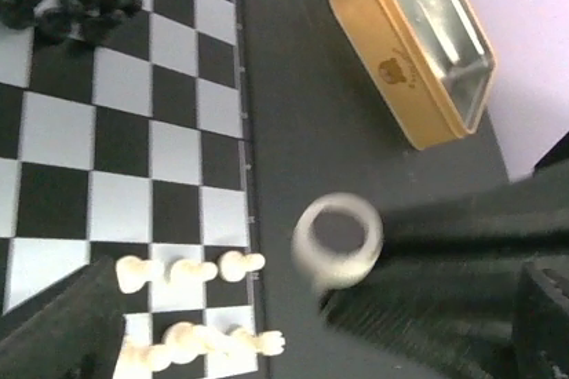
Horizontally, the board at pixel [68, 155] is offset from the gripper to the left.
Horizontally, the toppled white pawn at pixel [236, 265] is offset from the gripper to the left.
The board at pixel [68, 155] lies ahead of the gripper tips, along the gripper axis, by 13.3 centimeters.
Measured along the approach axis, the fingertips are short of the toppled white pawn at pixel [236, 265] by 14.7 centimeters.
